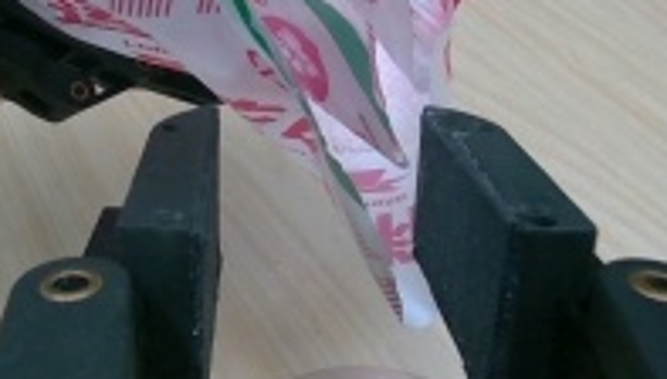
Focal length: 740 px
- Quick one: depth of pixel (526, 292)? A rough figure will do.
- 8 centimetres, roughly.
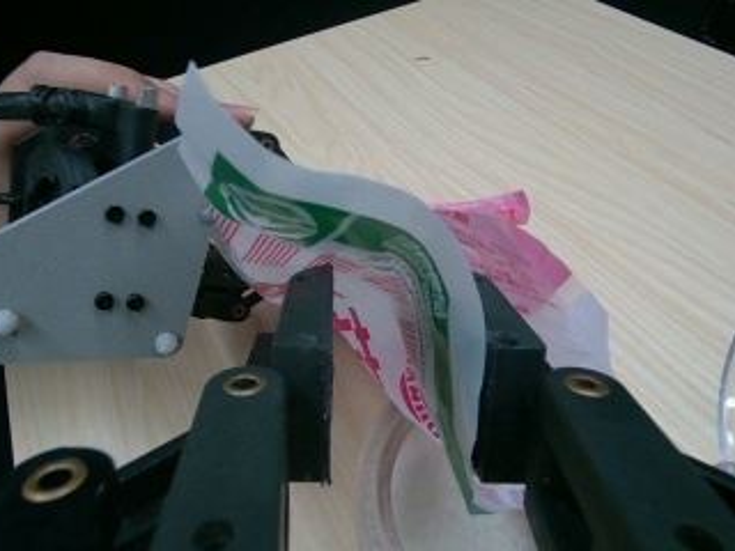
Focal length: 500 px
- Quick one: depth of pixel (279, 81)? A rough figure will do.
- 45 centimetres, roughly.
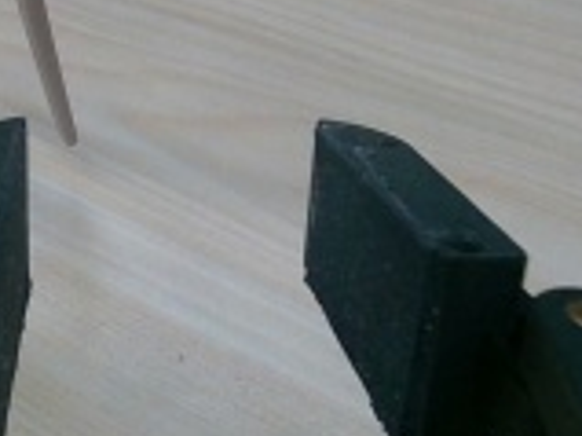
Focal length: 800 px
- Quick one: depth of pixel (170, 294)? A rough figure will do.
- 20 centimetres, roughly.
